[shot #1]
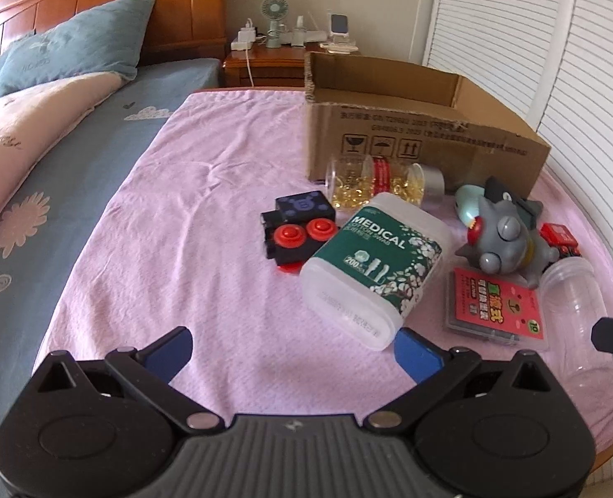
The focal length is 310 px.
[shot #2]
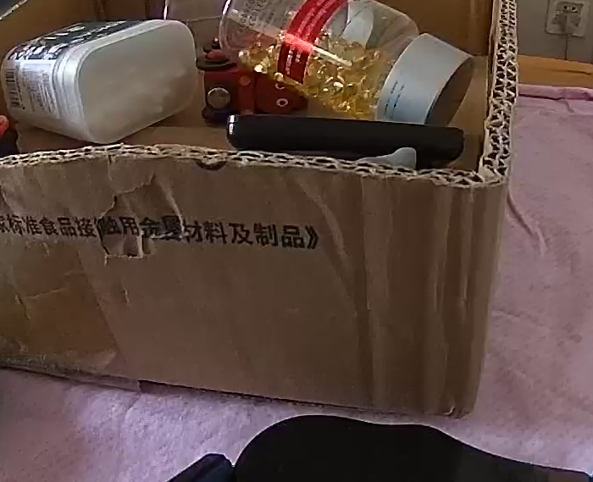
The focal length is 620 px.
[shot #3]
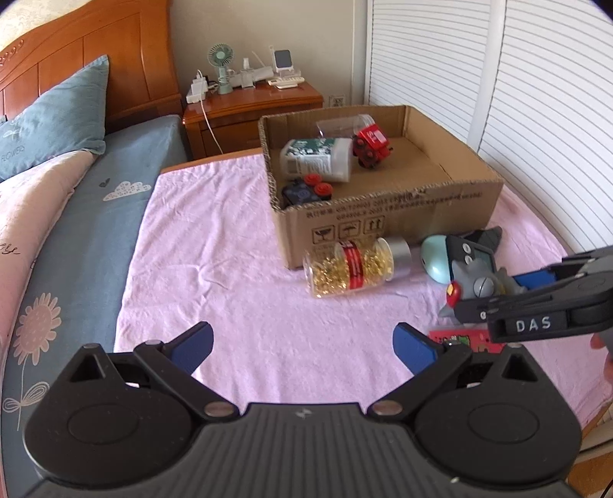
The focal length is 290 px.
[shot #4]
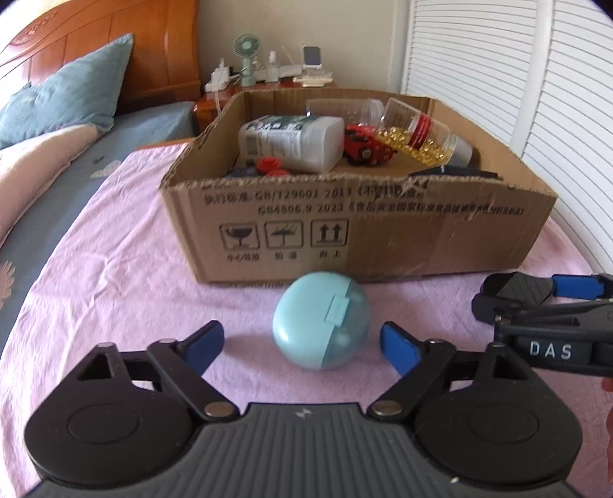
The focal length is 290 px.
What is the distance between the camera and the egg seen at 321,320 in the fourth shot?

Around 0.141 m

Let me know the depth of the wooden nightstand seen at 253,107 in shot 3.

Around 0.826 m

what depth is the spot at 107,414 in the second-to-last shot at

Around 0.048 m

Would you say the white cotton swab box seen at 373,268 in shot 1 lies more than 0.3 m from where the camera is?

No

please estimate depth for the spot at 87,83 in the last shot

Around 0.594 m

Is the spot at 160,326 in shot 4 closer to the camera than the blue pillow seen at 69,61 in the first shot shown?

Yes

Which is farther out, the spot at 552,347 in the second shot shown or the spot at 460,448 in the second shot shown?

The spot at 552,347 in the second shot shown

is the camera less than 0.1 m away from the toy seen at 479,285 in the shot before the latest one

No

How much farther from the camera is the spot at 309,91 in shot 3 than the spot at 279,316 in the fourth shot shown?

0.742 m

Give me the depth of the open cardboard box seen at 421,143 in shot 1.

Around 0.239 m

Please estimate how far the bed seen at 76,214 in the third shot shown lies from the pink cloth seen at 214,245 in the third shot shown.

Around 0.495 m

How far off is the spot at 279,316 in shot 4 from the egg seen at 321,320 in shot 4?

Around 0.021 m

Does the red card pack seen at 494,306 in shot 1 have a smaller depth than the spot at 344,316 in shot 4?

No

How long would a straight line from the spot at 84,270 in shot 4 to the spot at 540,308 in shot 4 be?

Around 0.314 m

